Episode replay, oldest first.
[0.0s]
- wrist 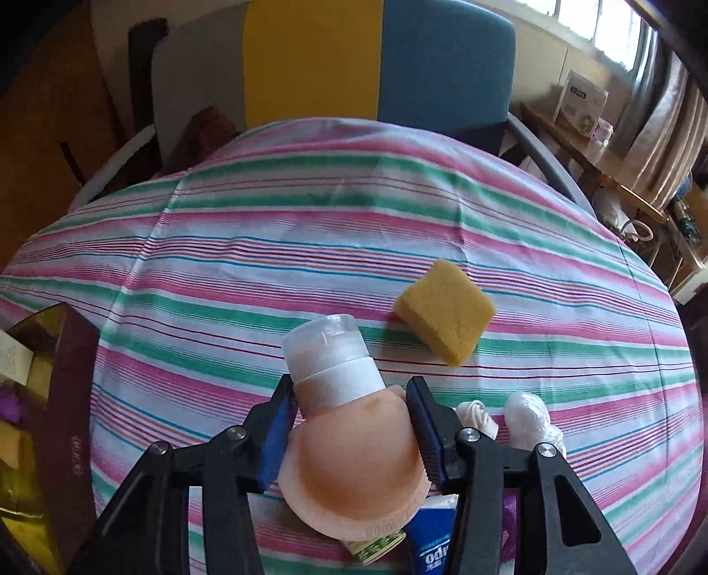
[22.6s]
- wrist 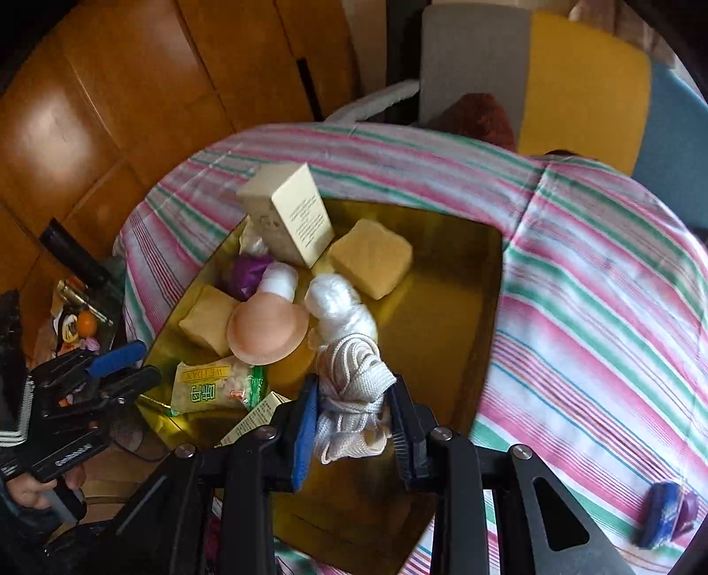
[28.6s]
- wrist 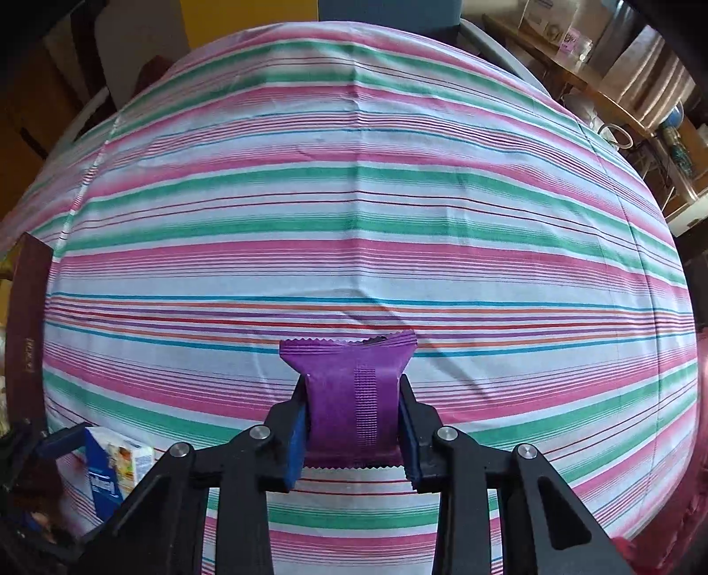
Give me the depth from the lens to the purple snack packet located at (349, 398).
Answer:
3.8 inches
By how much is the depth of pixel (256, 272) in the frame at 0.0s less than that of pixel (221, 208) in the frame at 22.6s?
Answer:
7.5 inches
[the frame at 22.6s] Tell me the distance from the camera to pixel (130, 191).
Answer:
23.8 inches
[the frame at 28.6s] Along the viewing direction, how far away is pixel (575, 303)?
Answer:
6.1 inches
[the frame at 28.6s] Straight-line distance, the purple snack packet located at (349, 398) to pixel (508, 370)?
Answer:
4.2 inches
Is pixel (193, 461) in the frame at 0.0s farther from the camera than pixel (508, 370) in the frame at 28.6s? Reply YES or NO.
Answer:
NO
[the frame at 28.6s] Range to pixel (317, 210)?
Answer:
6.7 inches
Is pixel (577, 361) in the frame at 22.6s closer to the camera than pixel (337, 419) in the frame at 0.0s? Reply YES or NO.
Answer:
NO
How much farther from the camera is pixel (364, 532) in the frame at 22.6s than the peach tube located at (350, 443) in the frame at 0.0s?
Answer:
2.4 inches
